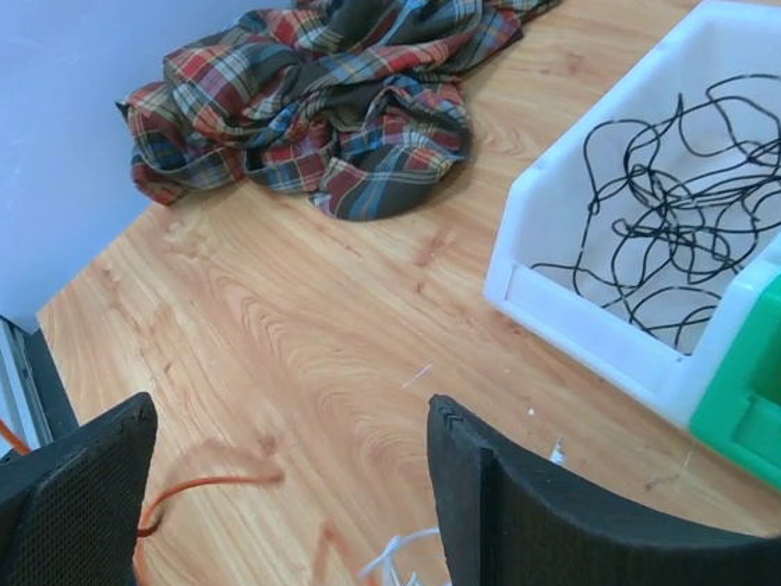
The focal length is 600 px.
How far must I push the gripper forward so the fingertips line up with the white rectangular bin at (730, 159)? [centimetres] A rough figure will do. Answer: 17 cm
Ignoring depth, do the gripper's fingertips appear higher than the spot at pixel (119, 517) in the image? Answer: Yes
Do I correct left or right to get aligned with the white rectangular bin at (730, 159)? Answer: Right
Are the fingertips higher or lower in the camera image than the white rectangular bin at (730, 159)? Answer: Lower
